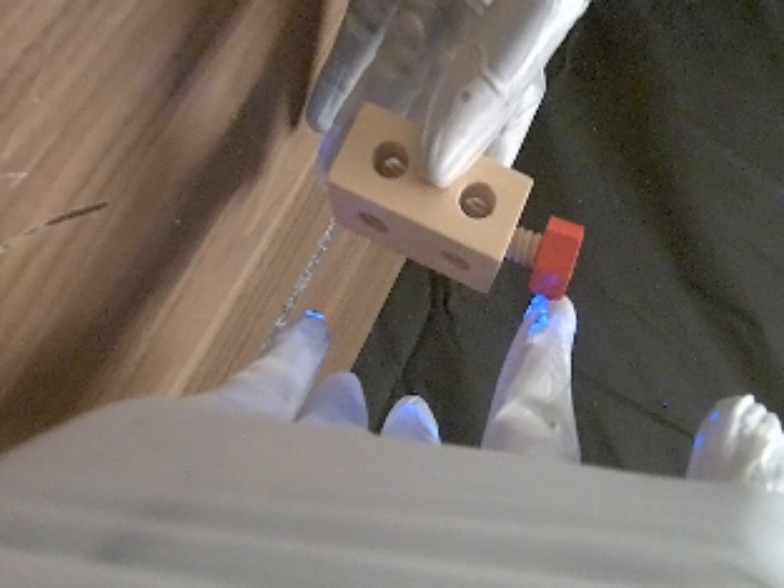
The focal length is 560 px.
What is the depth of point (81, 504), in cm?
6.4
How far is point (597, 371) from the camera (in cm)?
66.8
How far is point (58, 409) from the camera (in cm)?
19.7
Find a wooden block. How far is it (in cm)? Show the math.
Location: (444, 228)
Opposite edges: (339, 157), (509, 236)
Size in pixels = √((509 - 339)² + (236 - 157)²) = 187 px
Real size ≈ 5.8 cm
Distance from the camera = focal length × real size / size in pixels = 560 × 5.8 / 187 = 17.4 cm
